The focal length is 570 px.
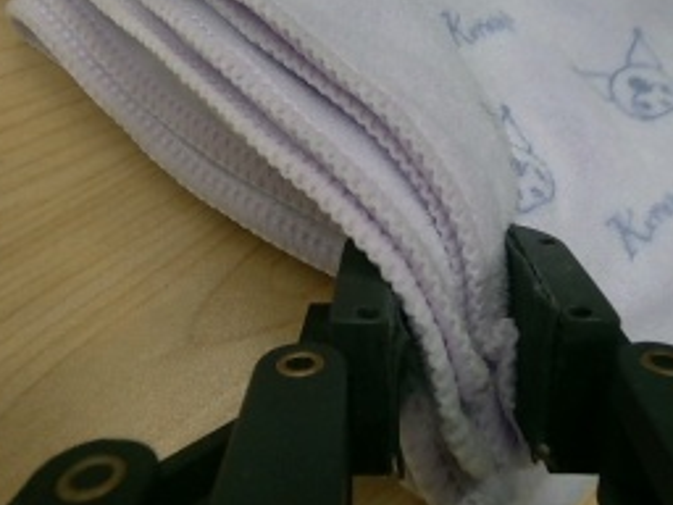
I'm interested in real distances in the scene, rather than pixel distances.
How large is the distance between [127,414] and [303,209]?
51mm

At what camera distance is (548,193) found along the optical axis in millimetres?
121

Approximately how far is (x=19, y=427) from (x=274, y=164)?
0.067 m

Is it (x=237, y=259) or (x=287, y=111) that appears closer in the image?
(x=287, y=111)

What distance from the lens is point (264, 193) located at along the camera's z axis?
0.099m

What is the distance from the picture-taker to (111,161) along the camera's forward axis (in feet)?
0.439

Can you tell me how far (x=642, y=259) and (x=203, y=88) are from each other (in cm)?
9.9

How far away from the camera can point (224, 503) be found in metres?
0.051

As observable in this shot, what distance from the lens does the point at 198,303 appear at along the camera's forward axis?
121 millimetres

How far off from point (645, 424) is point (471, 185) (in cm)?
4.7

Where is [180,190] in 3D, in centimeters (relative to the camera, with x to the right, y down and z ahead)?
(-3.5, -1.4, 13.3)

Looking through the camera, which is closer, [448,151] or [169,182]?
[448,151]

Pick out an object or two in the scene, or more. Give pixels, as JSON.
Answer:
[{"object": "towel", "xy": [624, 72]}]

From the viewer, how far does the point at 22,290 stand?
0.387 ft

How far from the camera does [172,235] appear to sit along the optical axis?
127 mm

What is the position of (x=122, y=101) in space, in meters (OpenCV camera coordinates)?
(-0.036, -0.026, 0.101)

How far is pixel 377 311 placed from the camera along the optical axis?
7.7 centimetres

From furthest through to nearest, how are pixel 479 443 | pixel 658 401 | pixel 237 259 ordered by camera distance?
pixel 237 259, pixel 479 443, pixel 658 401
